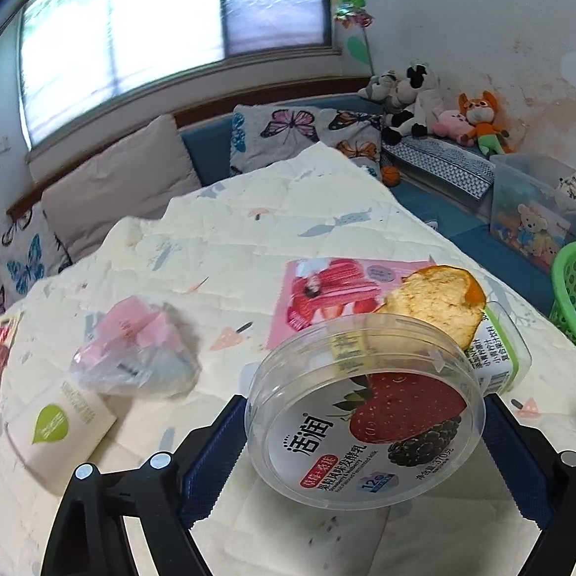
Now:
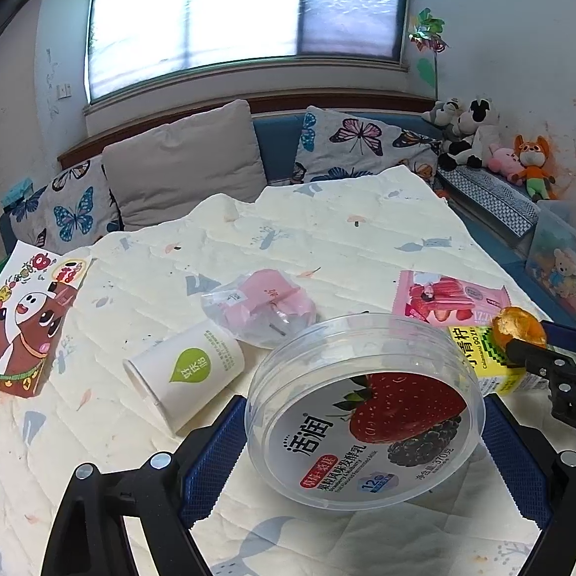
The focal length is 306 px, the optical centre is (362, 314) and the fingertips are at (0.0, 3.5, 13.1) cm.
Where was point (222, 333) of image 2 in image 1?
[78, 383]
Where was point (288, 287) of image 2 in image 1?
[144, 314]
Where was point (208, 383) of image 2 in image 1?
[71, 439]
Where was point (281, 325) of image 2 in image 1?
[132, 363]
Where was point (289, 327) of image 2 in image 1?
[147, 362]
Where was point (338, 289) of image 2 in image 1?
[222, 300]
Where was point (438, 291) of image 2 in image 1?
[327, 281]
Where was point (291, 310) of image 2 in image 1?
[149, 341]
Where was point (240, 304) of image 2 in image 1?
[92, 346]
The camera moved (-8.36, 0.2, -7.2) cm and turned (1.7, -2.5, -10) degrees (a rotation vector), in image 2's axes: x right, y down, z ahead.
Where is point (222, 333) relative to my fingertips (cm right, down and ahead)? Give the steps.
In image 1: (78, 383)
Lens distortion: too large to triangulate
Depth ≈ 20.7 cm
Right of the camera ≈ -10.3 cm
Down from the camera ≈ 1.4 cm
Offset = (right, down, depth) - fingertips = (-10.3, 1.4, 20.7) - (0.0, 3.5, 13.1) = (-10.3, -2.1, 7.6) cm
Between the fingers? no
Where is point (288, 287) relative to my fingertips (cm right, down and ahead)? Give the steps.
In image 1: (144, 314)
Lens distortion: too large to triangulate
Depth ≈ 26.0 cm
Right of the camera ≈ -6.4 cm
Down from the camera ≈ -2.4 cm
Offset = (right, down, depth) - fingertips = (-6.4, -2.4, 26.0) - (0.0, 3.5, 13.1) = (-6.4, -5.9, 12.9) cm
Between the fingers? no
